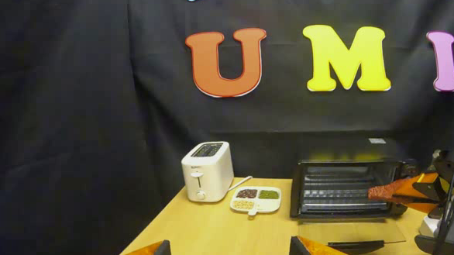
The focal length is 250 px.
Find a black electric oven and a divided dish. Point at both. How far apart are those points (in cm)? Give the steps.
Black electric oven: pixel (347, 186), depth ~ 67.1 cm
Divided dish: pixel (256, 198), depth ~ 72.3 cm
Offset in the image plane ~ 27.3 cm
Depth offset = 72.3 - 67.1 = 5.2 cm
Distance = sqrt(offset in the image plane**2 + depth offset**2) = sqrt(27.3**2 + 5.2**2) = 27.8 cm
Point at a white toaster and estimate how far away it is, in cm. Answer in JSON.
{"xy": [208, 170], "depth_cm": 69.7}
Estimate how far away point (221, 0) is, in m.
0.829
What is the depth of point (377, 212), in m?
0.539
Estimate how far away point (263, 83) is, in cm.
88.4
